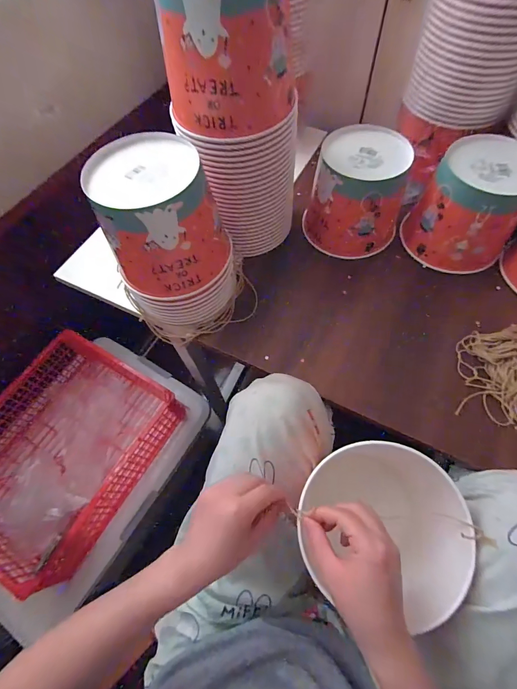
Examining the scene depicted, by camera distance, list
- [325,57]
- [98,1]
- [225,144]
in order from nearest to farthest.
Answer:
[225,144]
[325,57]
[98,1]

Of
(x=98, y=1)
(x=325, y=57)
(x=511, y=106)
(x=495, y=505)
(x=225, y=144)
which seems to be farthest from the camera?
(x=98, y=1)

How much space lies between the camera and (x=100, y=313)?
99.2cm

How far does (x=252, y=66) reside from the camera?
0.344 m

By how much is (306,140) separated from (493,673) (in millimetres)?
932

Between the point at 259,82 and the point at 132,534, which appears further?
the point at 132,534

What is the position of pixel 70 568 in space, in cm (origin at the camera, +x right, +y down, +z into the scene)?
(-41.5, 49.6, 70.9)

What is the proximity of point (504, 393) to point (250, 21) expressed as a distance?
20.58 inches

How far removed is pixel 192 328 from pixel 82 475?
609 millimetres

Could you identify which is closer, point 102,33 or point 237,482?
point 237,482

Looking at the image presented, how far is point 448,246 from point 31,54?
96.4 centimetres

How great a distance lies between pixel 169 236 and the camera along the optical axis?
37.0cm

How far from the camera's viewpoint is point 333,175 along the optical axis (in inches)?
18.53

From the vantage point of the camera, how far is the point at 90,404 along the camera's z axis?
94.6 centimetres

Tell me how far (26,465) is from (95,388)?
0.830 ft

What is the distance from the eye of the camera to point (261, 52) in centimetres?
33.7

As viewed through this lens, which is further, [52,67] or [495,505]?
[52,67]

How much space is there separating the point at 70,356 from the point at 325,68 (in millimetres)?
974

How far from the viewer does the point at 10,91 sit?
0.716m

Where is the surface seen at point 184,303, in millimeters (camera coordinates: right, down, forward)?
(-112, -61, 483)

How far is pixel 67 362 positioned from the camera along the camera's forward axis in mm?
958

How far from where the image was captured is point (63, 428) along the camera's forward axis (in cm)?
90.6

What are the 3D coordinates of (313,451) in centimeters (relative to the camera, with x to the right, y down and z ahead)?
(6.8, 13.4, 40.0)
